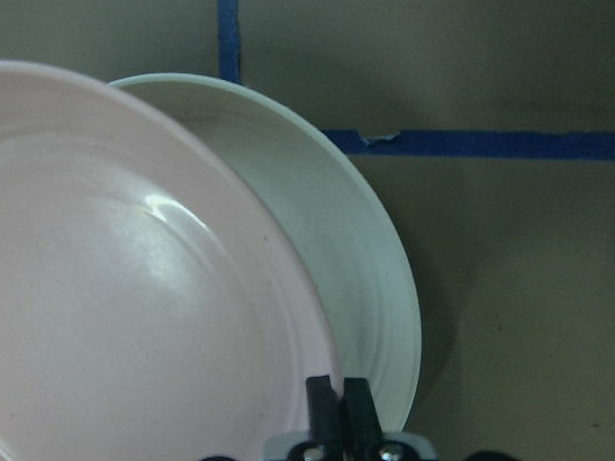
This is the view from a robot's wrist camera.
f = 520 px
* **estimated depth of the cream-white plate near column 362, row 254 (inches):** 8.0
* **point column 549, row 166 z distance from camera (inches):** 7.5
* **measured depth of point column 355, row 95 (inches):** 8.0
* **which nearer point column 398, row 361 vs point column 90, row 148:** point column 90, row 148
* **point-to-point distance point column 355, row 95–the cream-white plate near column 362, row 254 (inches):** 2.5
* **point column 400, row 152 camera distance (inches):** 8.0
